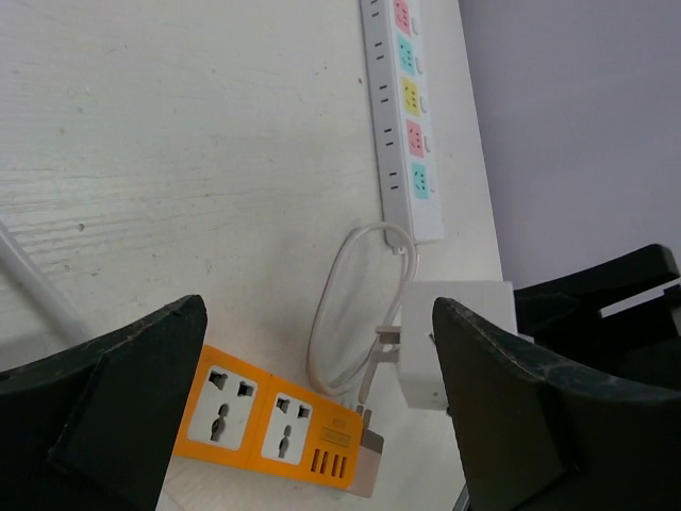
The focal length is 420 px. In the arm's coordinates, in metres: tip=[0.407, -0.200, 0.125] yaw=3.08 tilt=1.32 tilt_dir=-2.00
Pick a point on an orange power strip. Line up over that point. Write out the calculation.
Orange power strip: at (249, 419)
Where the gripper would land: (154, 322)
Offset right in the picture ≈ 0.041 m
Offset up in the picture ≈ -0.048 m
Picture right, in the arm's axes = (cos(yaw), sin(yaw)) = (cos(3.08), sin(3.08)) = (-0.998, 0.062)
Picture up, in the arm's axes = (-sin(yaw), cos(yaw)) = (-0.062, -0.998)
Move = offset right * picture right + offset up * picture up = 0.041 * (-0.998, 0.062) + (-0.048) * (-0.062, -0.998) = (-0.038, 0.050) m
Target = tip + move = (0.407, -0.200) + (-0.038, 0.050) = (0.369, -0.150) m
Distance to move = sqrt((-0.038)^2 + 0.050^2) = 0.063 m
Lined up before the move (within 0.02 m)? 0.063 >= 0.02, so no
